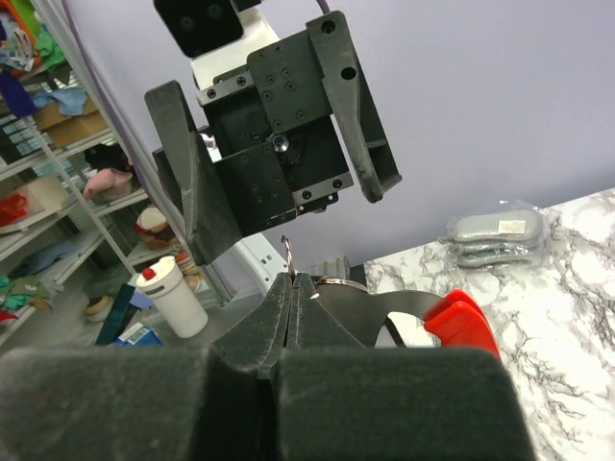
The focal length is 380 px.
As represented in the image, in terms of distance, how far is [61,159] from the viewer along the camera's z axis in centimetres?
222.8

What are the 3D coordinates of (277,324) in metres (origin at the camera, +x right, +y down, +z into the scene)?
(-0.008, 0.023, 0.094)

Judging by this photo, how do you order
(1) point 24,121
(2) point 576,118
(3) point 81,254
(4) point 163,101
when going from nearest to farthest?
(4) point 163,101 → (2) point 576,118 → (1) point 24,121 → (3) point 81,254

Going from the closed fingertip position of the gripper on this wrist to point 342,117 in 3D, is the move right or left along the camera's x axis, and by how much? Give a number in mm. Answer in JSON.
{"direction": "right", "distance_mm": 21}

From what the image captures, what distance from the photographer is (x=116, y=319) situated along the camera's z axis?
2106 millimetres

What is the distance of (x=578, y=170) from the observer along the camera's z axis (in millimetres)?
743

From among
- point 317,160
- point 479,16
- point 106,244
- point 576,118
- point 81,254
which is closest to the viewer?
point 317,160

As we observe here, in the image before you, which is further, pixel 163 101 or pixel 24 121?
pixel 24 121

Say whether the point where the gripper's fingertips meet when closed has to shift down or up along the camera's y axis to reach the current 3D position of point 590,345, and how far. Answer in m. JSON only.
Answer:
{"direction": "down", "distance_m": 0.125}

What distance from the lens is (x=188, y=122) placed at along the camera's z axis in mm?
209

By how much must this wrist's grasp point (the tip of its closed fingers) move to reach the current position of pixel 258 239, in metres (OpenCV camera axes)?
(-0.070, -0.009, 0.415)

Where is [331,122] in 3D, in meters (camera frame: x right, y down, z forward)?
(0.013, -0.068, 0.233)

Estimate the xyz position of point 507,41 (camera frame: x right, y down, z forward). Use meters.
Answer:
(0.339, -0.327, 0.639)

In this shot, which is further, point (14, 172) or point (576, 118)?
point (14, 172)

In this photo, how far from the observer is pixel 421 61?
2.160 feet

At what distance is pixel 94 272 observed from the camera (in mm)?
2928

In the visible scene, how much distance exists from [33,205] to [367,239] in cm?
218.9

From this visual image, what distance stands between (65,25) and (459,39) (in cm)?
66.6

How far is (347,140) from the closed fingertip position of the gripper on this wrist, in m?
0.066

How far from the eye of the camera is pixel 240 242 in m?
0.551

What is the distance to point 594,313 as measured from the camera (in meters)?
0.512

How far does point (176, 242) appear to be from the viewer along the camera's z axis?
247.8 cm

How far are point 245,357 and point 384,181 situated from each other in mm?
155

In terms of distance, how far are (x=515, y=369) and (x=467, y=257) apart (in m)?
0.228

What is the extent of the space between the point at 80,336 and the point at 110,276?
0.485 meters

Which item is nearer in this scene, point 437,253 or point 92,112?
point 437,253

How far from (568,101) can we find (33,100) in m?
2.439
